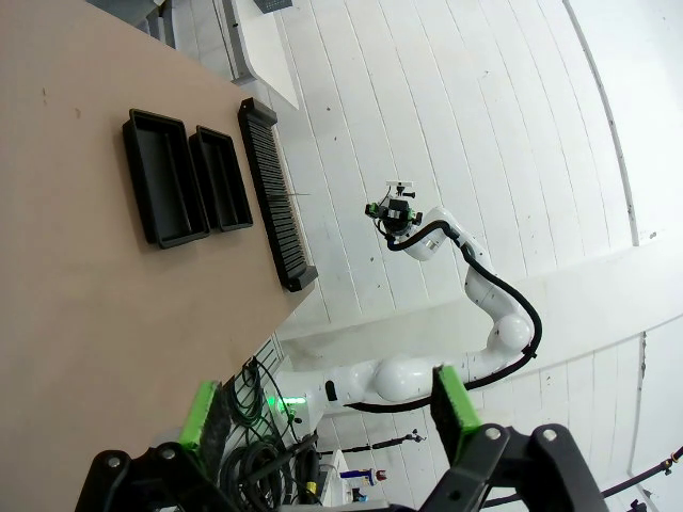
Input: What depth does the camera see point (570, 402) at?
Output: 6.4 ft
Input: I want to know how far point (349, 339) is from point (216, 348).
Output: 5.3 ft
Input: Checking: how far is point (637, 364) from my camera right now?
Output: 6.0 ft
Input: Quick one: point (349, 339) or point (216, 348), which is farther out from the camera?
Output: Point (349, 339)
Input: How far off is point (170, 354) from whoever took this picture?
Output: 1.5 ft
Input: Check: point (60, 65) nearer than 0.47 ft to camera? (Y/N)
Output: N
Input: Estimate how far from the lens point (524, 146) is.
Output: 6.1 ft
